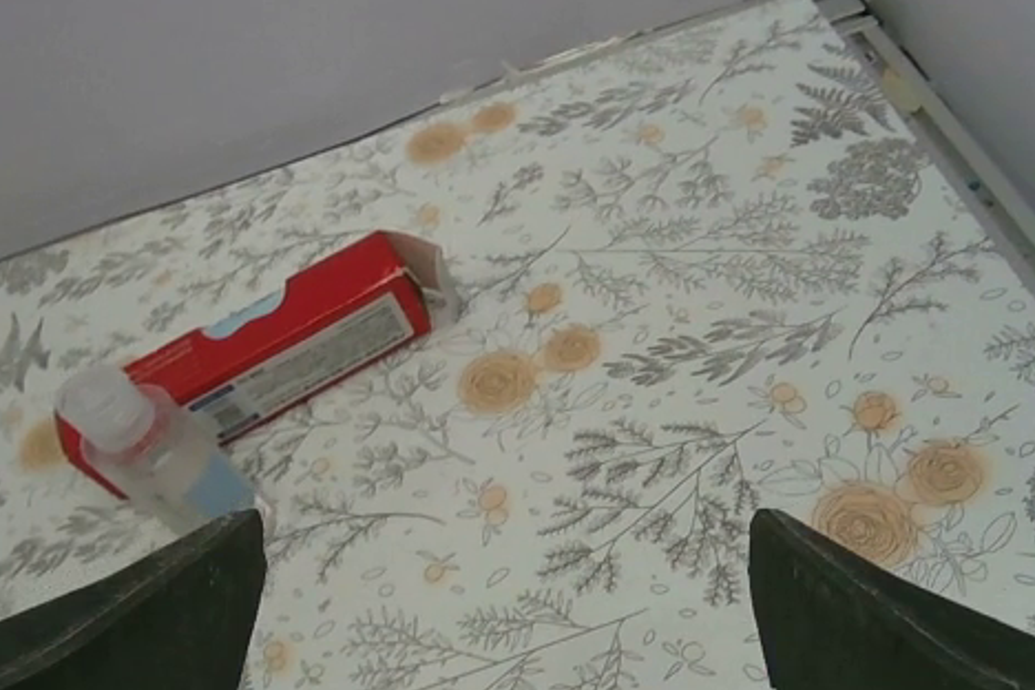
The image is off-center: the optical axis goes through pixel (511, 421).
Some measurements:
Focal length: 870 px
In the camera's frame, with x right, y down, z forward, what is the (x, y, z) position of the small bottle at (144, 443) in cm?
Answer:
-14.4, 0.9, 33.9
